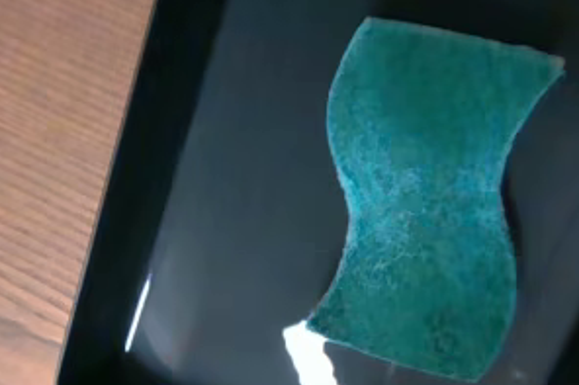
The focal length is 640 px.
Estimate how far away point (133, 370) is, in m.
0.287
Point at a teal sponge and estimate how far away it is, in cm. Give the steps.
Position in the image: (439, 90)
Endpoints: (391, 360), (455, 34)
Apparent size = √((455 − 391)² + (360 − 34)²) = 332 px
Real size ≈ 11.2 cm
Depth = focal length × real size / apparent size = 640 × 11.2 / 332 = 21.6 cm
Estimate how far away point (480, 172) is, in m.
0.210
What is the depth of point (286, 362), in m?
0.271
